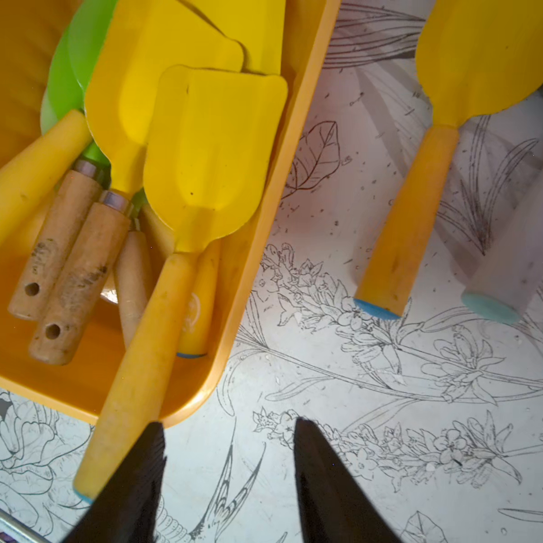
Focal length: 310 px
(1) Would the shallow yellow plastic storage box near <3, 35> have to move rightward in the picture to reach its centre?
A: no
B: yes
Solution: B
(2) From the camera's perspective, should a hand pushing the yellow shovel near <492, 46> sideways toward the gripper start on its left or right side?
A: left
B: right
Solution: B
(3) If the gripper's lateral error is its position minus the yellow shovel near <492, 46>'s, with leftward positive in the camera view, is that error positive or negative?
A: negative
B: positive
Solution: B
